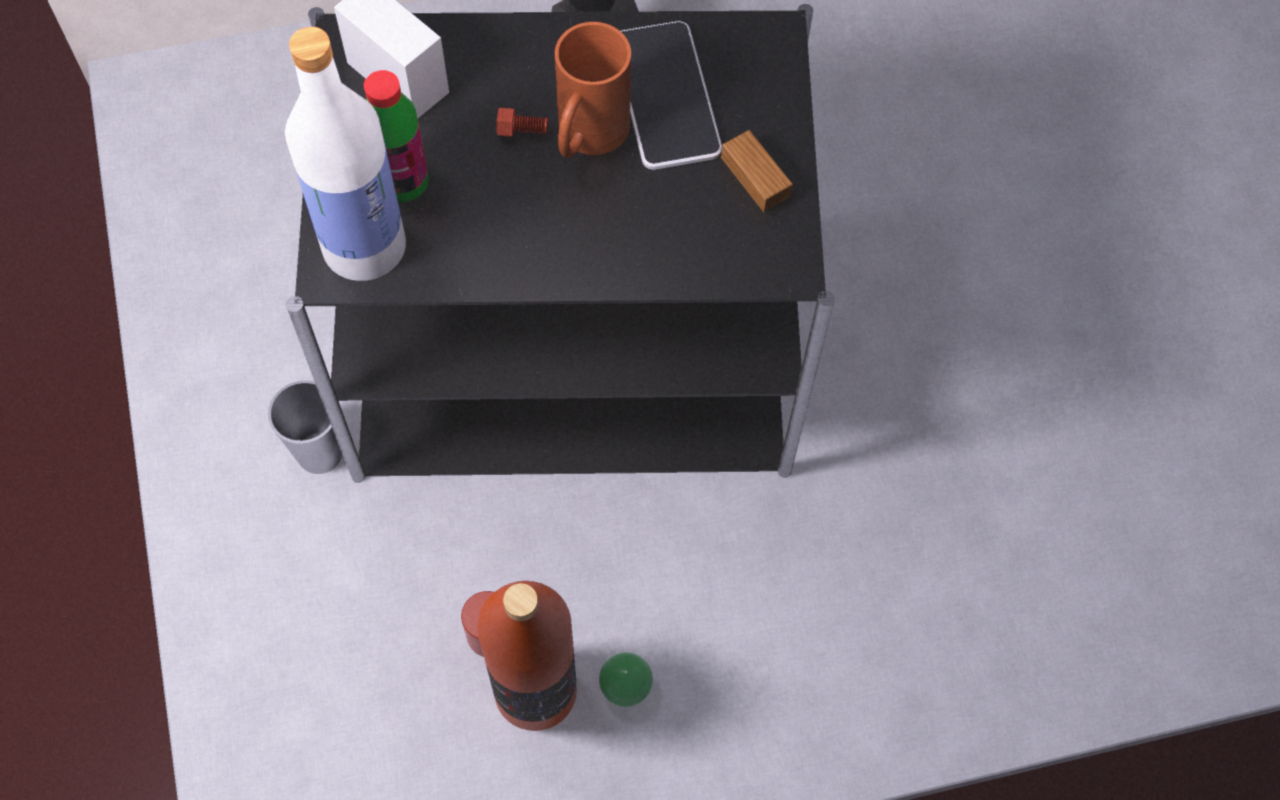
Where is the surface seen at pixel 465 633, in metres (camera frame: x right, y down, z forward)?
(-0.183, 0.244, 1.770)

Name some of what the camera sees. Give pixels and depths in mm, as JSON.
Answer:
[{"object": "box", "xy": [394, 48], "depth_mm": 1523}, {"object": "cup", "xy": [304, 422], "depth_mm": 1878}]

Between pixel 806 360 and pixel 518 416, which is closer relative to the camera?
pixel 806 360

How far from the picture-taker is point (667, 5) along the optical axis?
216.2 cm

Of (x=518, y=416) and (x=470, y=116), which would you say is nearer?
(x=470, y=116)

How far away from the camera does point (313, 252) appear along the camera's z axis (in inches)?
60.41

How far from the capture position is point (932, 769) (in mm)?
1761

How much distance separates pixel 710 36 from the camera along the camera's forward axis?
1639mm

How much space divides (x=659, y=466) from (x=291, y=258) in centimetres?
50.9

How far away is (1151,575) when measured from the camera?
72.94 inches

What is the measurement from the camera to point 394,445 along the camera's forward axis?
1.90 metres

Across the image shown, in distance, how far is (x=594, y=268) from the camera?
1531 mm

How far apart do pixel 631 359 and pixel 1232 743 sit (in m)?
1.28

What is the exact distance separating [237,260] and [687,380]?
2.020ft

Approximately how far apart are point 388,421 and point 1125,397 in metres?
0.84

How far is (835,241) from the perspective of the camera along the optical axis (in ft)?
6.63

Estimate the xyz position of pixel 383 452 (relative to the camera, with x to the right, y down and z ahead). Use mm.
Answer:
(-287, 59, 1896)

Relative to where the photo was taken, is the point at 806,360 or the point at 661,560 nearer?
the point at 806,360
